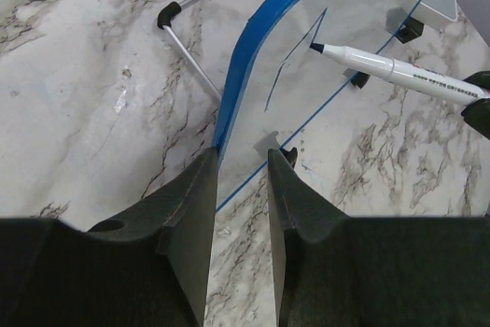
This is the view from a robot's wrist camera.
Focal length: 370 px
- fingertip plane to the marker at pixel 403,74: 26 mm
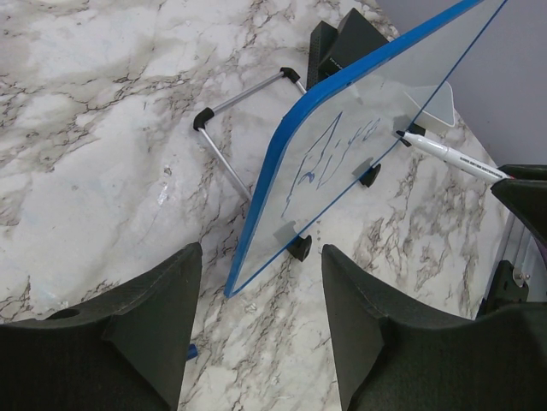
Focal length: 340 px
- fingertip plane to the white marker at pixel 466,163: 81 mm
